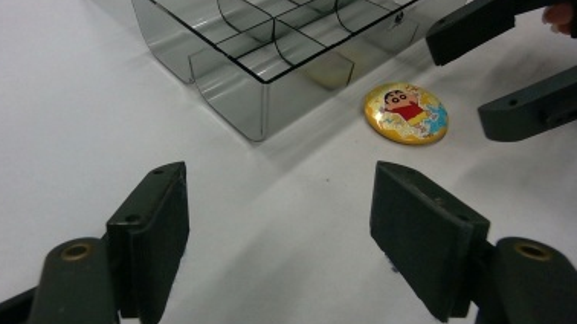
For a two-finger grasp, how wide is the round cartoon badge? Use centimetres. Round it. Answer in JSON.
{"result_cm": 4}
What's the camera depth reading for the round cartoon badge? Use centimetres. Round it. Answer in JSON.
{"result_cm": 17}
